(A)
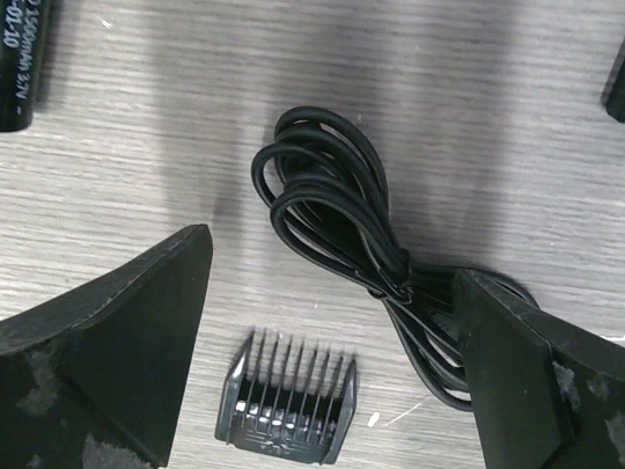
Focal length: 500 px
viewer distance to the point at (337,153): 0.135 m
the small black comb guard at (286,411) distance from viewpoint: 0.190 m
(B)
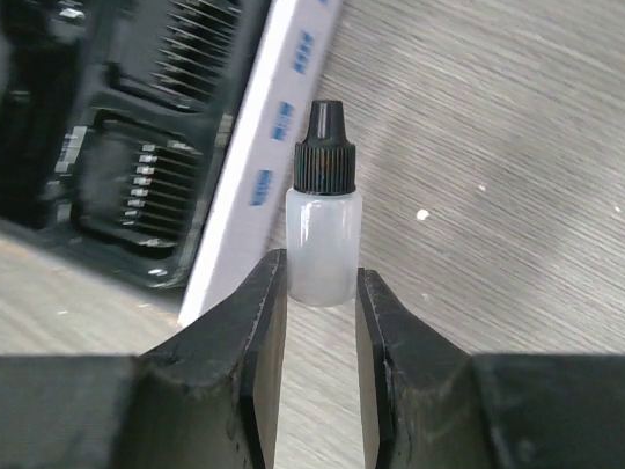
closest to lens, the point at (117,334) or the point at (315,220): the point at (315,220)
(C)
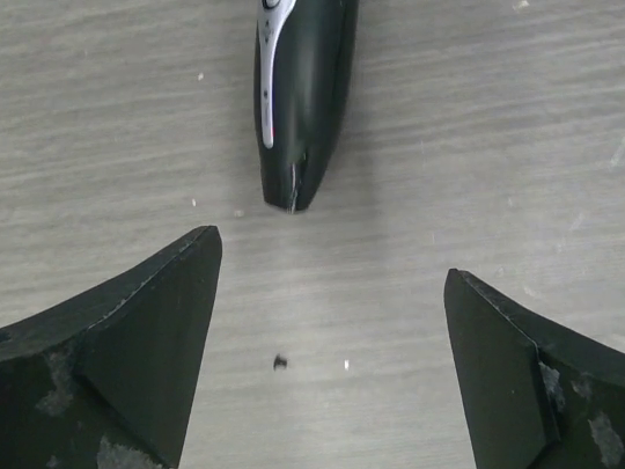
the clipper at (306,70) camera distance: 0.187 m
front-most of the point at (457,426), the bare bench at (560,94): the bare bench at (560,94)
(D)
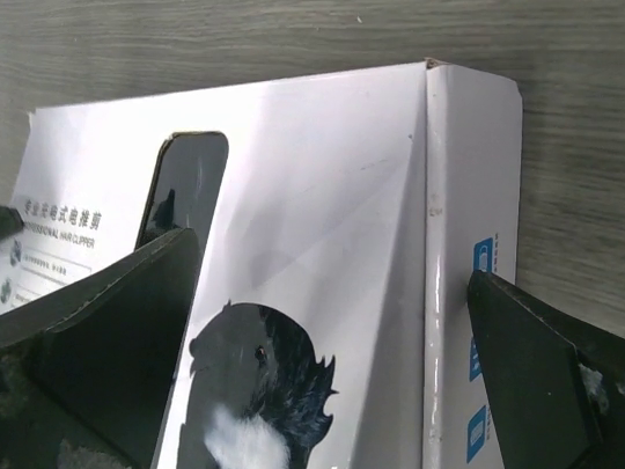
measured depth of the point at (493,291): 0.125 m
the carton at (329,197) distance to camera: 0.143 m
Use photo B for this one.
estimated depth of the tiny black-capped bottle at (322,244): 0.128 m
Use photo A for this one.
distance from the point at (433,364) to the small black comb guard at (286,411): 0.060 m
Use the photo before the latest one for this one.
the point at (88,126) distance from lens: 0.237 m
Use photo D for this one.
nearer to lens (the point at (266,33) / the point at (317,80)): the point at (317,80)
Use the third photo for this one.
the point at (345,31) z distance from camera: 0.188 m
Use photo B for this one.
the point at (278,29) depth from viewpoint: 0.178 m
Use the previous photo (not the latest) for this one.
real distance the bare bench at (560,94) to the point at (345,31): 0.101 m
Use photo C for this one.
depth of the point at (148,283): 0.111 m
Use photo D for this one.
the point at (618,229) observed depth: 0.158 m
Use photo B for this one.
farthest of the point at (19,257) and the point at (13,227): the point at (19,257)
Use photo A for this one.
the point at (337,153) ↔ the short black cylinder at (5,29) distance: 0.085 m
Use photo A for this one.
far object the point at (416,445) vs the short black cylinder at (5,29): the point at (416,445)
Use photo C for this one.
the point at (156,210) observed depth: 0.242 m
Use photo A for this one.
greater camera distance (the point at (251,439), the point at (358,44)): the point at (251,439)
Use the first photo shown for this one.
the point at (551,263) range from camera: 0.152 m
